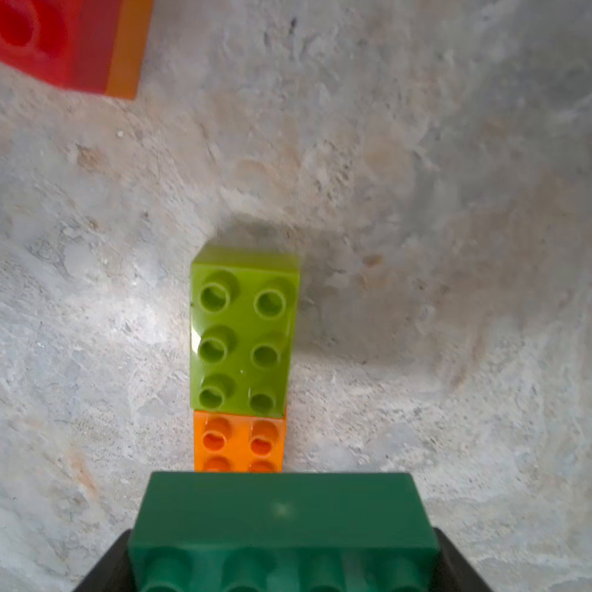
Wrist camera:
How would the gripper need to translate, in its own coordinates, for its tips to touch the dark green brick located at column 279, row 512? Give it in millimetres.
That's 1 mm right, 18 mm up and 6 mm back.

